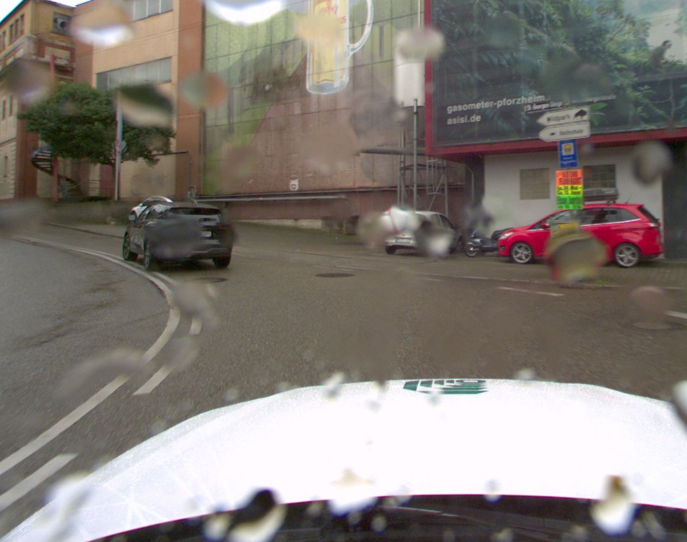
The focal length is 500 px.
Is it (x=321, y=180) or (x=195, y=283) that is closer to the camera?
(x=195, y=283)

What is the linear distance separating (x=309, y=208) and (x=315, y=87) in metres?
7.12

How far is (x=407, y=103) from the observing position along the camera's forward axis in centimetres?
2227

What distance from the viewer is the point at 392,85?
26467 mm

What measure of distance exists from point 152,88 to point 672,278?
3746 centimetres

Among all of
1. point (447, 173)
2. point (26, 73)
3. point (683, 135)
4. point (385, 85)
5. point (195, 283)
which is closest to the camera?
point (195, 283)

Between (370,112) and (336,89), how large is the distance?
2862 mm

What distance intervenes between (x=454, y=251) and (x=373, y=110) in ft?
40.4

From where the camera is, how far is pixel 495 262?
13616 mm

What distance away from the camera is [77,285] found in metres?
10.6

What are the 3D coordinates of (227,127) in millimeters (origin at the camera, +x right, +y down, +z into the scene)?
(-7481, -9469, 34398)

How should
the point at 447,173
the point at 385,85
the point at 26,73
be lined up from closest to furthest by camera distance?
the point at 447,173 < the point at 385,85 < the point at 26,73

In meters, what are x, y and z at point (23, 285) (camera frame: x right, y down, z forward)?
(-5.75, 0.15, 10.76)

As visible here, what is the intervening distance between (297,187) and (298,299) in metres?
23.6

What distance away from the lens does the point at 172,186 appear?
3738 cm

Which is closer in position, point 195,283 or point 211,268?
point 195,283

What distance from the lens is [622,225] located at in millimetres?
11827

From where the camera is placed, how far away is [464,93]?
15182 mm

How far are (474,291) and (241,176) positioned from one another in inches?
1086

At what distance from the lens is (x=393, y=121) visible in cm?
2656

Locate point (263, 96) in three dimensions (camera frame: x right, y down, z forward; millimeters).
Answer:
(-4870, -10806, 31752)

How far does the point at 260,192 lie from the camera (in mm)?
32353

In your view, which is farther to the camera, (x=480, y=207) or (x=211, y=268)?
(x=480, y=207)
